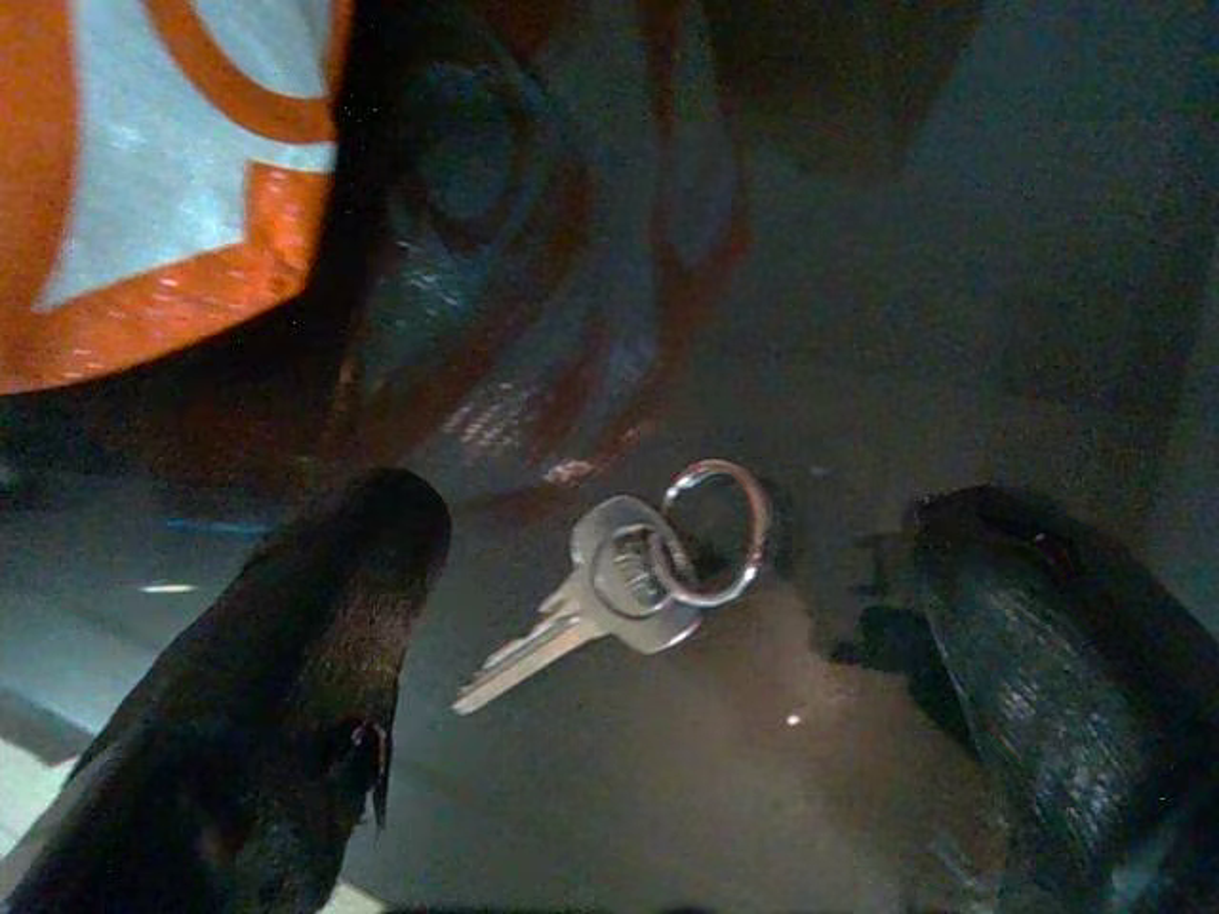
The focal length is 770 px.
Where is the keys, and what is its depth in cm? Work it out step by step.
Position in the image: (621, 591)
Endpoints: (576, 523), (627, 642)
Span in the image = sqrt((627 - 576)^2 + (642 - 523)^2) = 129 px
Real span: about 2.5 cm
Distance from the camera = focal length * real span / span in the image = 770 * 2.5 / 129 = 14.9 cm
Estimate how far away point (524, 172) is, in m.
0.170
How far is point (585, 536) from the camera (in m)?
0.154
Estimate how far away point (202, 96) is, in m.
0.151
